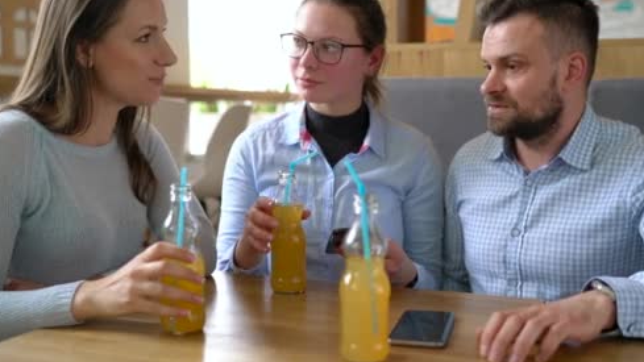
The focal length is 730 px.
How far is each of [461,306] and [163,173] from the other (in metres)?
0.83

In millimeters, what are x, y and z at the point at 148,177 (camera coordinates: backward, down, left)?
(-1720, -9, 403)

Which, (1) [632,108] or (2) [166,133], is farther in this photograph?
(2) [166,133]

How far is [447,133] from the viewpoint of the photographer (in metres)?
2.31

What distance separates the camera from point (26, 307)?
48.0 inches

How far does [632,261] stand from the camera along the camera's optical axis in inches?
64.2

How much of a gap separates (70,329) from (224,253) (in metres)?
0.64

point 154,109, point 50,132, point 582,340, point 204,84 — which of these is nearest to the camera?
point 582,340

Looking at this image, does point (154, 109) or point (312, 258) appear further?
point (154, 109)

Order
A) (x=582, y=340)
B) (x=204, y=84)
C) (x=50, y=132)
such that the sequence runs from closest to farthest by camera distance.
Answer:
1. (x=582, y=340)
2. (x=50, y=132)
3. (x=204, y=84)

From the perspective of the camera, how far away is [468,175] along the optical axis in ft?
6.08

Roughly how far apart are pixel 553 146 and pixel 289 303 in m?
0.81

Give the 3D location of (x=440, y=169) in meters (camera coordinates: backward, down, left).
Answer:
(-1.95, -0.03, -0.32)

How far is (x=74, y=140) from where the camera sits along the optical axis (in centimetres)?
158

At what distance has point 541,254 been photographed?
167 centimetres

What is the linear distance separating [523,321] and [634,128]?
0.90 meters

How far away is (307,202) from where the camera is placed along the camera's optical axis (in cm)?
179

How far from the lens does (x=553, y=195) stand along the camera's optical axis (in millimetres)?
1678

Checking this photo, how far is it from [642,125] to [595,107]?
137mm

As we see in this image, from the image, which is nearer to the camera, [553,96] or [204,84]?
[553,96]

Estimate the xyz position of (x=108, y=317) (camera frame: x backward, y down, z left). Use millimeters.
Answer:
(-1238, 228, 355)

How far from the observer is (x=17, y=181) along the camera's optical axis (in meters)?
1.40

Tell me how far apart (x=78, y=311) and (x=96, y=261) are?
1.27 feet
